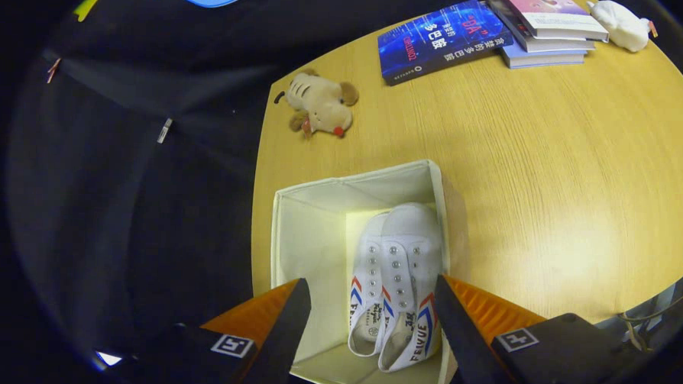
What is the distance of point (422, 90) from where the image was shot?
416 mm

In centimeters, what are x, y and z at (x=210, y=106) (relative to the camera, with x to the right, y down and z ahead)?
(-56.8, -40.4, 90.2)

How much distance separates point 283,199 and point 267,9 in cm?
63.6

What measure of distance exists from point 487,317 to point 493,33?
1.505 feet

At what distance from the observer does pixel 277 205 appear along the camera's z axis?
1.006ft

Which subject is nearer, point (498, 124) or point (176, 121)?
point (498, 124)

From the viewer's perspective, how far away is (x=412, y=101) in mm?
423

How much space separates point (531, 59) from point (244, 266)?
3.990ft

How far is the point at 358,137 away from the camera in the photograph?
0.477m

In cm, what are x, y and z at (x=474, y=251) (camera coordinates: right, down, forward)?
(18.1, 9.7, 30.4)

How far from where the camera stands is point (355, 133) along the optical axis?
48.4cm

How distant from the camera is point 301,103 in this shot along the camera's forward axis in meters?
0.535

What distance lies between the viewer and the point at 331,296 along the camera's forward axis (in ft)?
1.164

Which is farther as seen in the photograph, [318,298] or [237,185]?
[237,185]

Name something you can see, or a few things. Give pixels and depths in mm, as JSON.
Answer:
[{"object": "storage box", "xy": [305, 221], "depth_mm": 339}, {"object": "plush toy", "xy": [320, 103], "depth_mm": 485}, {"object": "worktop", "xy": [564, 168], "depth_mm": 243}]

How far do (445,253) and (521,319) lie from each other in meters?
0.098

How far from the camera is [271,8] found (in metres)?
0.493

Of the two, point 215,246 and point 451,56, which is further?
point 215,246
